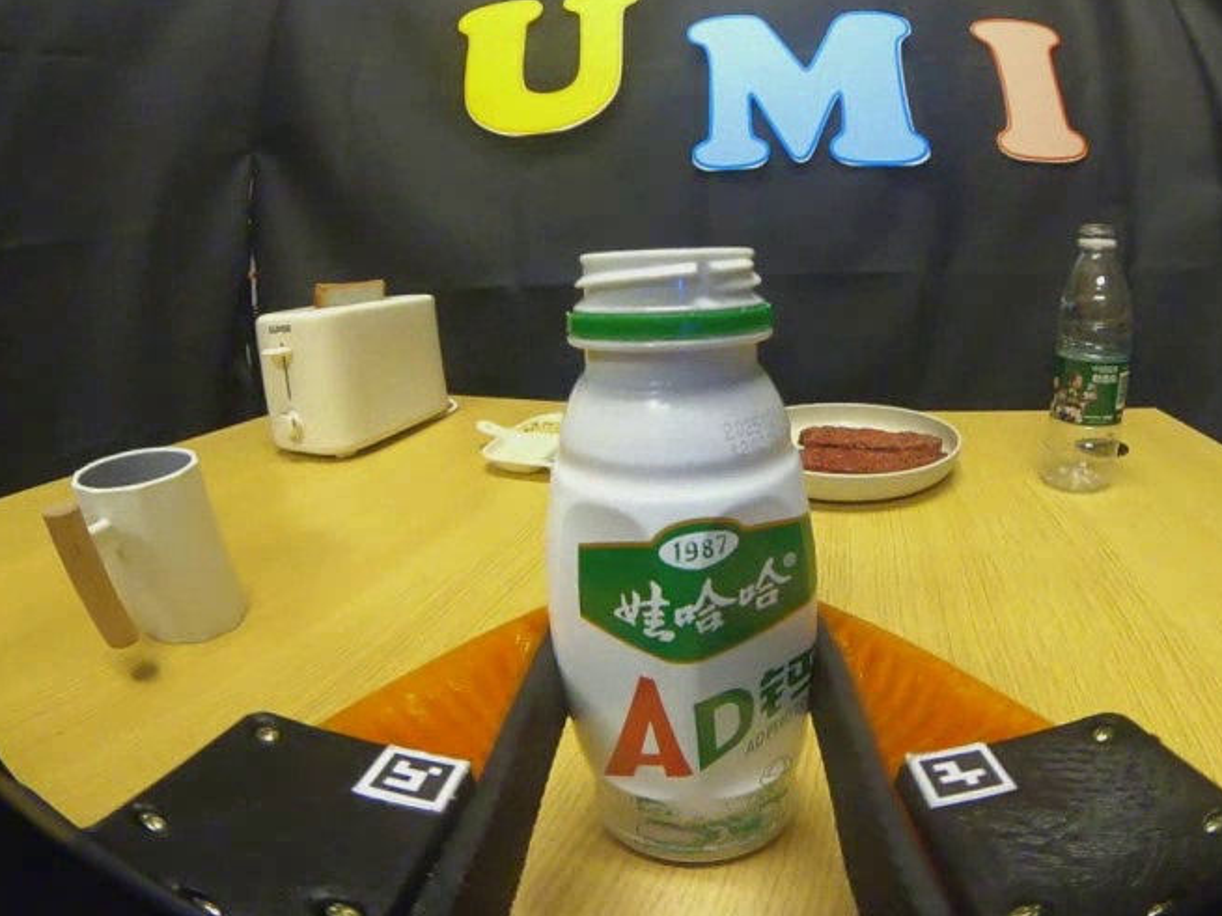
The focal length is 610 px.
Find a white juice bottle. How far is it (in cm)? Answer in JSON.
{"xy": [683, 584], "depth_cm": 9.9}
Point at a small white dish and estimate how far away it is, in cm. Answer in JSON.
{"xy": [857, 416], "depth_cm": 57.1}
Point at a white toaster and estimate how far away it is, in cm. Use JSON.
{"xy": [351, 355], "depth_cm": 57.1}
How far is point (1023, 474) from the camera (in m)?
0.452
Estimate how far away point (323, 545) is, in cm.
37.1
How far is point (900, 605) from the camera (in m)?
0.291
